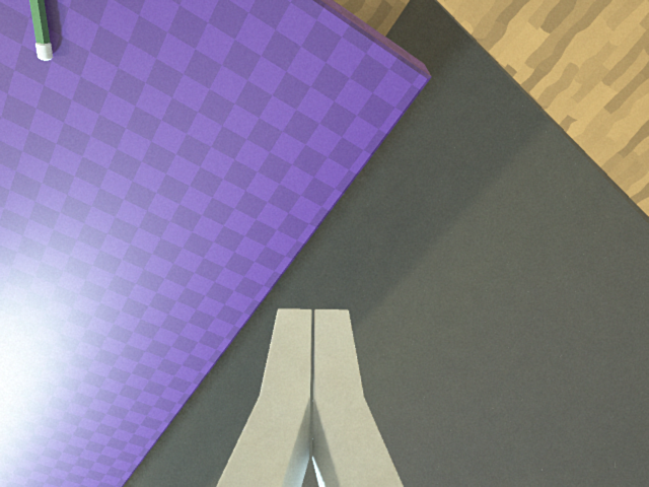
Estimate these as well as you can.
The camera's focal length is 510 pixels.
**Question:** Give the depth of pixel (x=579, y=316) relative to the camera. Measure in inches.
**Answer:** 11.7

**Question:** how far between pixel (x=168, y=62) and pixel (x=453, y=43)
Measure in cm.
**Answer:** 47.2

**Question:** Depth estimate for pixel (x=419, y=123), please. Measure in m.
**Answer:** 0.636

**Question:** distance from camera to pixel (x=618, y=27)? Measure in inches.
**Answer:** 38.1

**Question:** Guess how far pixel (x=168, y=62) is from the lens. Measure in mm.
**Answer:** 287

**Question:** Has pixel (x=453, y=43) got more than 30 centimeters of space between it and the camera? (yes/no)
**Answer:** yes

